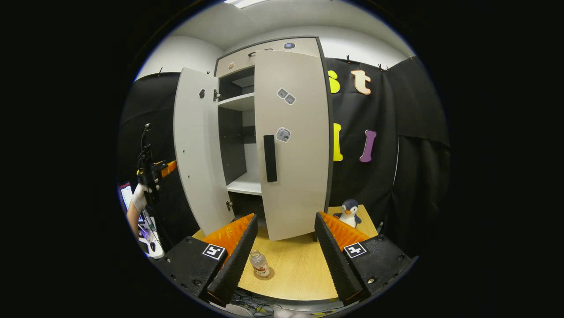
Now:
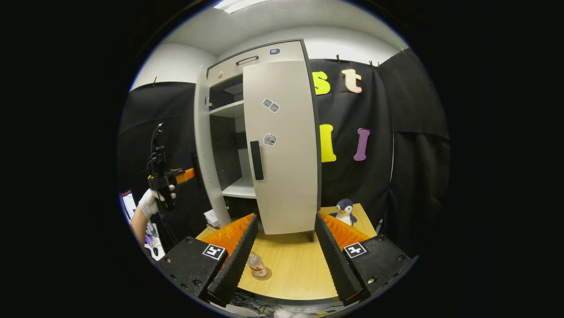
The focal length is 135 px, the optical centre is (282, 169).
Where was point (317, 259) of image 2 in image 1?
[320, 259]
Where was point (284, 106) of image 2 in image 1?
[299, 99]
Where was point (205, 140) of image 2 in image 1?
[212, 132]
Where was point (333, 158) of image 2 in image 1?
[340, 158]
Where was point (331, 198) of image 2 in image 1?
[334, 197]
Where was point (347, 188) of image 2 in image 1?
[352, 189]
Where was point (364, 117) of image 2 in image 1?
[371, 119]
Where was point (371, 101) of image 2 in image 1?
[379, 104]
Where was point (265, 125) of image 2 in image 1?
[279, 118]
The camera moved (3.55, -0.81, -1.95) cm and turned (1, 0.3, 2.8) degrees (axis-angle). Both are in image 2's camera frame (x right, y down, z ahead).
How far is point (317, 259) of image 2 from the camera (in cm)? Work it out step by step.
Match in image 1: (320, 259)
Lens distortion: too large to triangulate
Depth ≈ 48.7 cm
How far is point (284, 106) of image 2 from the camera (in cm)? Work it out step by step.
Match in image 1: (299, 99)
Lens distortion: too large to triangulate
Depth ≈ 40.4 cm
